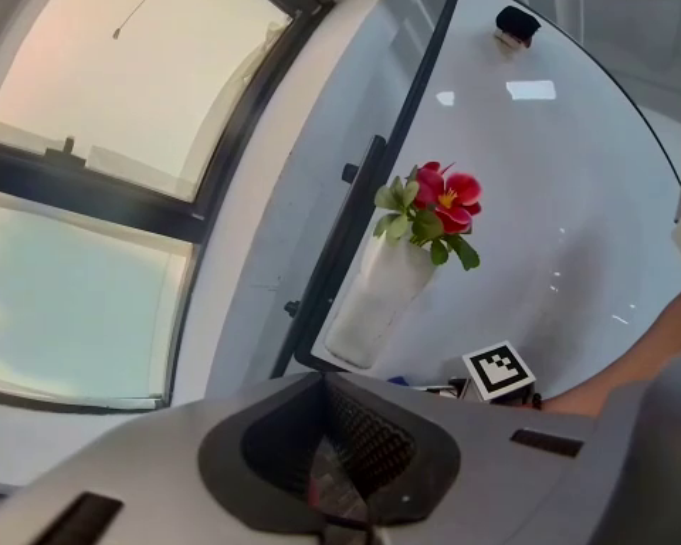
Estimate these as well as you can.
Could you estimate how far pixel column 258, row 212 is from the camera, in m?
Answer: 0.374 m
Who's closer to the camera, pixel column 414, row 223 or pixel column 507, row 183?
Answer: pixel column 414, row 223
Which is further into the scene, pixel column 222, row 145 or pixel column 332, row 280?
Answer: pixel column 222, row 145
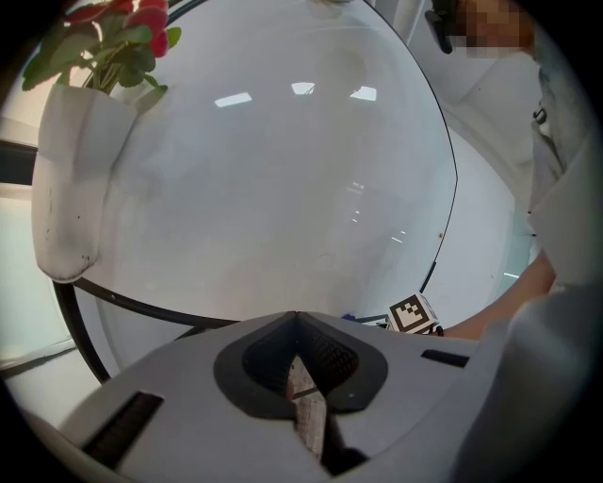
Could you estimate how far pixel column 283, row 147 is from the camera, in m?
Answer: 0.143 m
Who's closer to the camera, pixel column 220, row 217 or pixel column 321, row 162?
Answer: pixel column 220, row 217
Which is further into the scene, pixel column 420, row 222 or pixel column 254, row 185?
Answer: pixel column 420, row 222
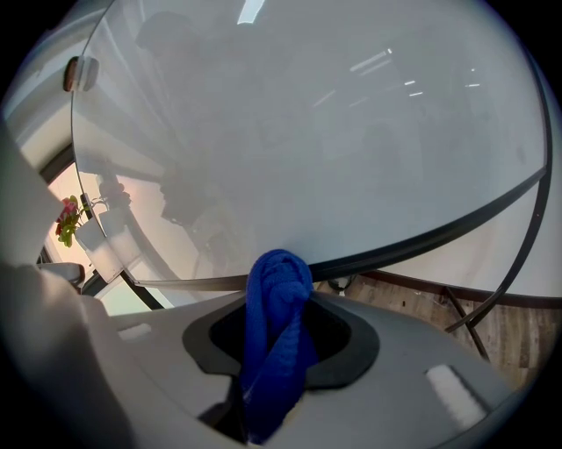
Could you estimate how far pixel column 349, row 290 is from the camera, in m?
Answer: 0.846 m
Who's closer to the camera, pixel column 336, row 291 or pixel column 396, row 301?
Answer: pixel column 396, row 301
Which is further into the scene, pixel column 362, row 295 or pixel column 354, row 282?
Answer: pixel column 354, row 282
